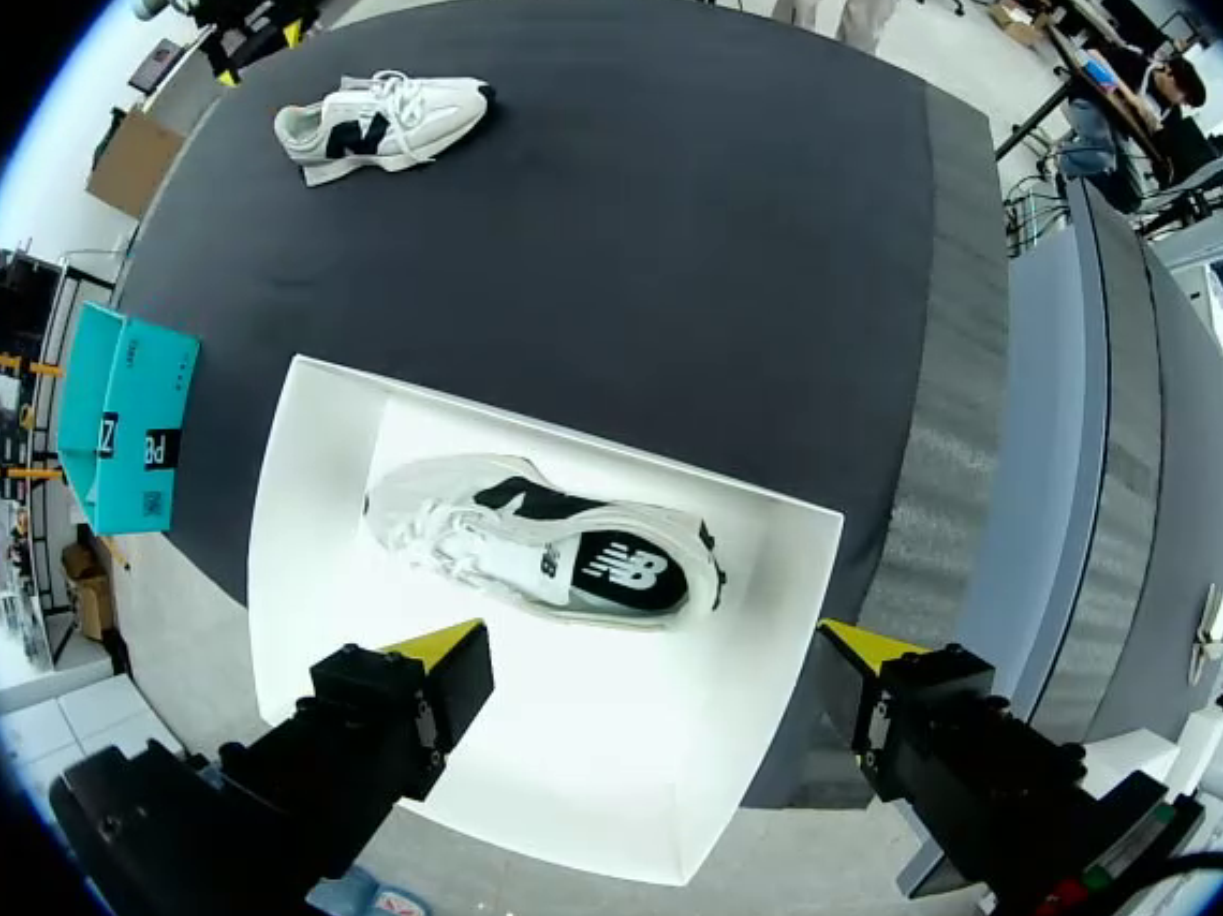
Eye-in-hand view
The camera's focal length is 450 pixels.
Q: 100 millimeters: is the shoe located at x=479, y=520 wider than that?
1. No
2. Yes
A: 1
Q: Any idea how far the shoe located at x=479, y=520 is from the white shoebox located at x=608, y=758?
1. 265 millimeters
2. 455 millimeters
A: 1
